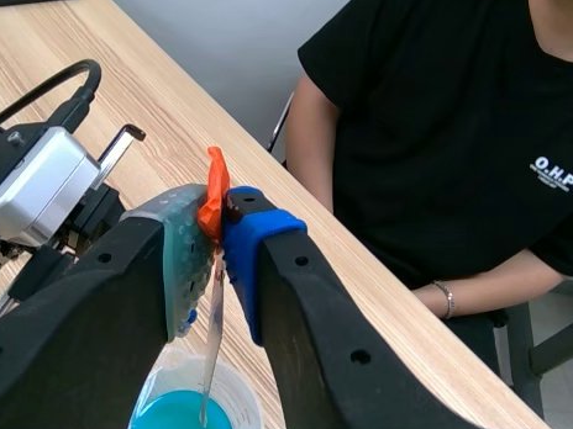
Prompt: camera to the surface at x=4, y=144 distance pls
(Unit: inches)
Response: 8.3 in

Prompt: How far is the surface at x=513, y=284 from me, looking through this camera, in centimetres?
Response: 73.2 cm

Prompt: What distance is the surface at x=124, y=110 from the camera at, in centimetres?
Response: 61.0 cm

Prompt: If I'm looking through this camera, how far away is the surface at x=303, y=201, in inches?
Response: 23.9 in

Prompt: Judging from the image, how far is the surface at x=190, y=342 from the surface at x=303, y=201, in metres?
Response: 0.233 m

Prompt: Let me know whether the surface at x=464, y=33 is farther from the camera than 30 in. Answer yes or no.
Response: no

